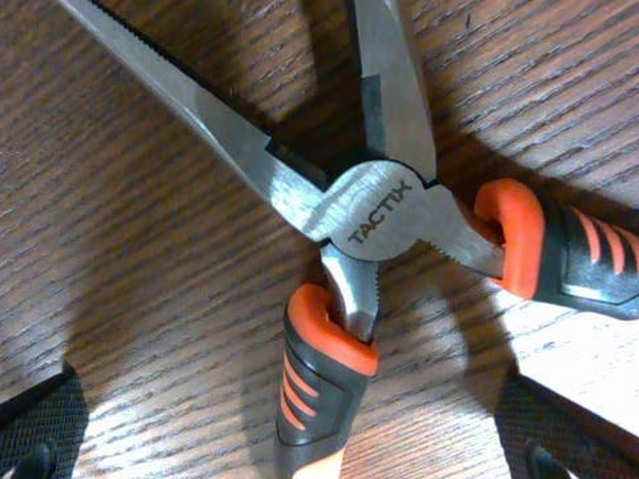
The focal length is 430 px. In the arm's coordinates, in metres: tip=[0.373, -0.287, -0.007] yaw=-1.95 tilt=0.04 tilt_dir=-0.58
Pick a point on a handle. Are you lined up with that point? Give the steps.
Handle: pixel (330, 363)
Spot straight below the gripper: (289, 396)
Gap right in the picture ≈ 0.008 m
Gap up in the picture ≈ 0.021 m
Picture right, in the arm's axes = (cos(yaw), sin(yaw)) = (cos(-1.95), sin(-1.95)) = (-0.370, -0.929)
Picture up, in the arm's axes = (-sin(yaw), cos(yaw)) = (0.929, -0.370)
Move = gap right × picture right + gap up × picture up = 0.008 × (-0.370, -0.929) + 0.021 × (0.929, -0.370) = (0.017, -0.015) m
New position = tip + move = (0.373, -0.287) + (0.017, -0.015) = (0.390, -0.302) m
Distance to move = √(0.017² + (-0.015)²) = 0.023 m
Lined up (within 0.02 m)? 0.023 ≥ 0.02, so no
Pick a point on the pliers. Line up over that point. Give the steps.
Pliers: pixel (562, 258)
Spot straight below the gripper: (289, 396)
Gap right in the picture ≈ 0.042 m
Gap up in the picture ≈ 0.041 m
Picture right, in the arm's axes = (cos(yaw), sin(yaw)) = (cos(-1.95), sin(-1.95)) = (-0.370, -0.929)
Picture up, in the arm's axes = (-sin(yaw), cos(yaw)) = (0.929, -0.370)
Move = gap right × picture right + gap up × picture up = 0.042 × (-0.370, -0.929) + 0.041 × (0.929, -0.370) = (0.023, -0.054) m
New position = tip + move = (0.373, -0.287) + (0.023, -0.054) = (0.396, -0.341) m
Distance to move = √(0.023² + (-0.054)²) = 0.059 m
Lined up already (within 0.02 m)? 0.059 ≥ 0.02, so no
